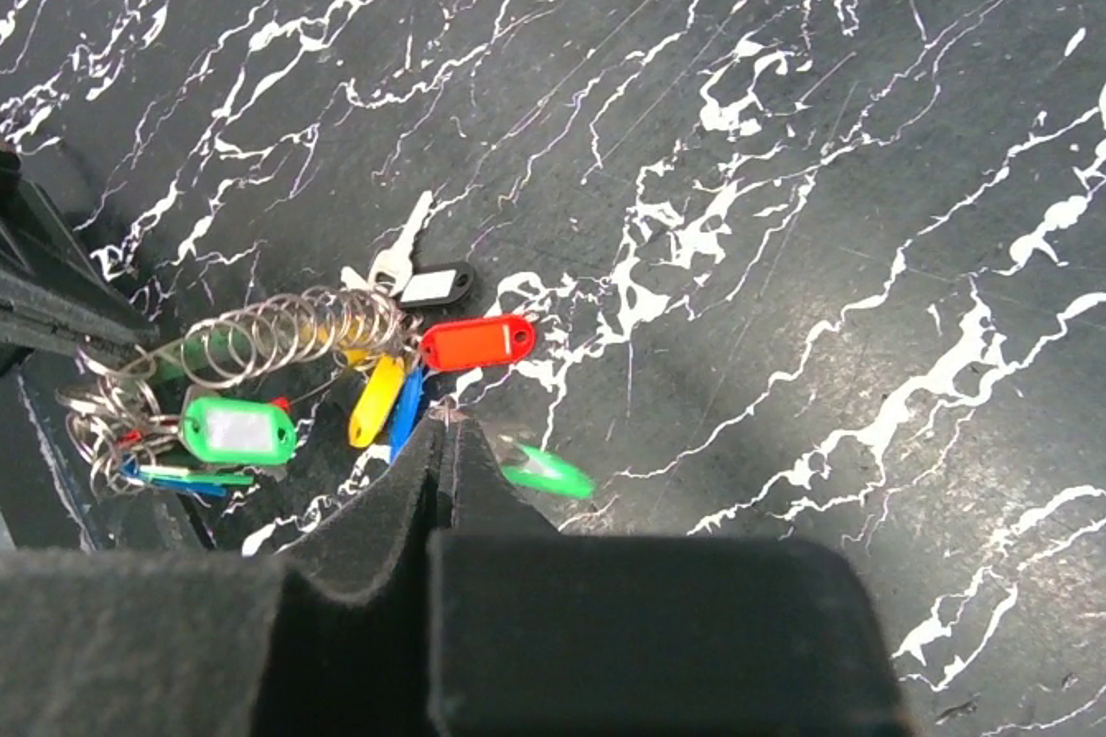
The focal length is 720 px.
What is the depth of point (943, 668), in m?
0.238
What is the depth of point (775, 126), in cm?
28.1
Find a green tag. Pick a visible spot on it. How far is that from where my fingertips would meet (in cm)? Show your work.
Where the fingertips would meet: at (446, 433), depth ≈ 14.9 cm
Green tag: at (238, 432), depth ≈ 23.1 cm
Ahead = object depth − fingertip depth = 23.1 − 14.9 = 8.2 cm
Right of the fingertips ≈ -7.2 cm
Down from the fingertips ≈ 1.0 cm
Total distance = √(ahead² + right² + down²) = √(8.2² + (-7.2)² + 1.0²) = 11.0 cm
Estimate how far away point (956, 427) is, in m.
0.245
